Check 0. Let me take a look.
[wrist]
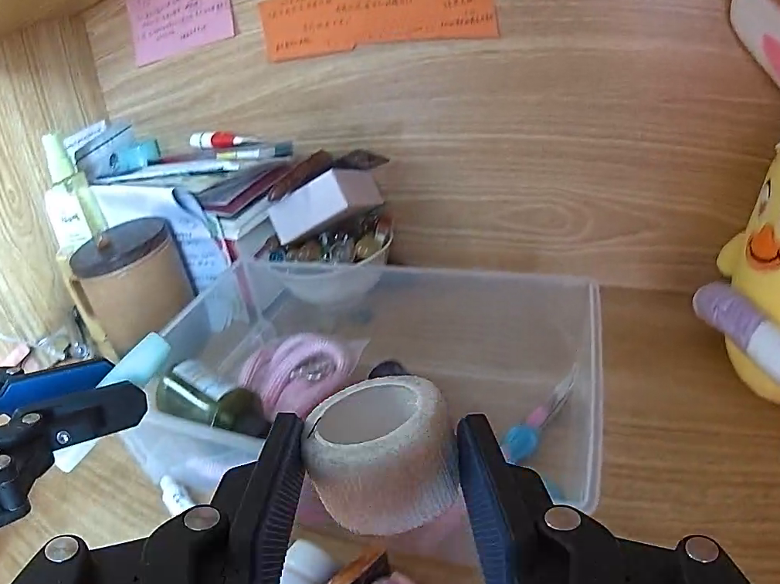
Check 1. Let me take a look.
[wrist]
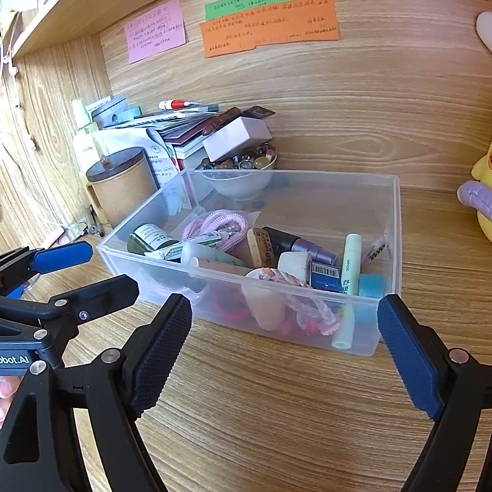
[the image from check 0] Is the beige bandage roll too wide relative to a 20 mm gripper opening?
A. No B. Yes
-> B
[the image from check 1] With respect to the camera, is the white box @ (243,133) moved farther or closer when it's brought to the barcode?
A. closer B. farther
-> A
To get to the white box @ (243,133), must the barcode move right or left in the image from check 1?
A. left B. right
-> A
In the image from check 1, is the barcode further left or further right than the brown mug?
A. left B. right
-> B
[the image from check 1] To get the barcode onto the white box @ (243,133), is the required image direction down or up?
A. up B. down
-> A
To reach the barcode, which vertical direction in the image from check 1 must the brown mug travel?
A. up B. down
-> B
